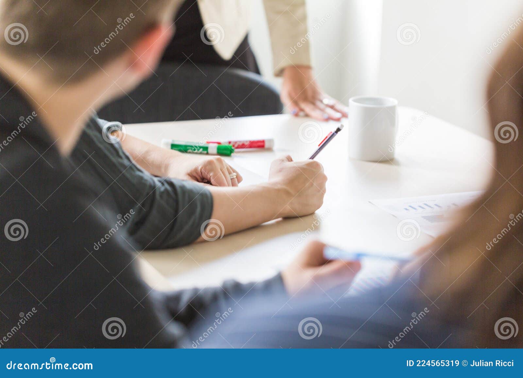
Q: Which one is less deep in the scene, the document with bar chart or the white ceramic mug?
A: the document with bar chart
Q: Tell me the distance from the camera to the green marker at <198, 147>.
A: 141cm
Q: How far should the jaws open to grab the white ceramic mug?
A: 8cm
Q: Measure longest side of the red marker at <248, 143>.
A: 11cm
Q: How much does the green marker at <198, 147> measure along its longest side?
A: 12cm
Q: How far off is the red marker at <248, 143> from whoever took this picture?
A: 143cm
